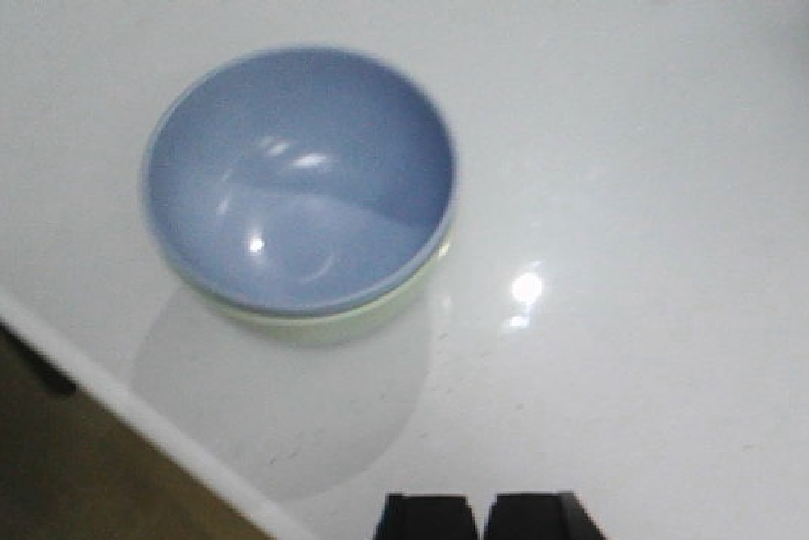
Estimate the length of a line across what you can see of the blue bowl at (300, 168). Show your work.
Physical size ≈ 13.2 cm
Edges: (144, 170), (453, 194)
Apparent size = √((453 - 144)² + (194 - 170)²) = 310 px
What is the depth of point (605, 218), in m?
0.42
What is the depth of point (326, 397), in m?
0.36
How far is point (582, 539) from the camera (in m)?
0.10
